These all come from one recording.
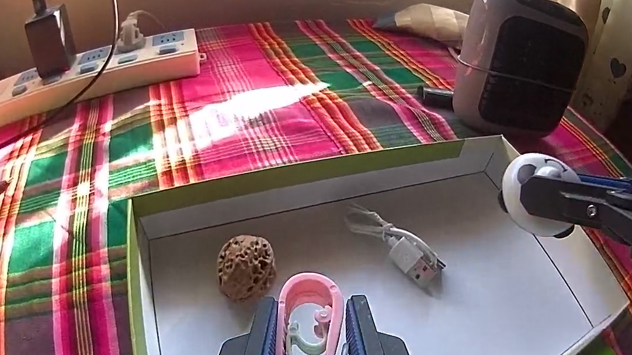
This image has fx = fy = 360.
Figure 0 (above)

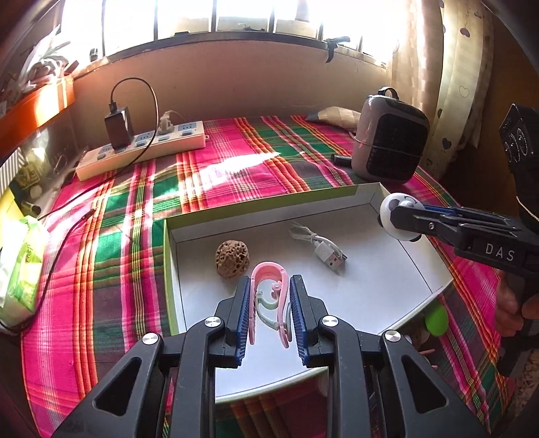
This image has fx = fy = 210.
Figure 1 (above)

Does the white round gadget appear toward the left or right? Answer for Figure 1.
right
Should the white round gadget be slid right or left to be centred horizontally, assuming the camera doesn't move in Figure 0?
left
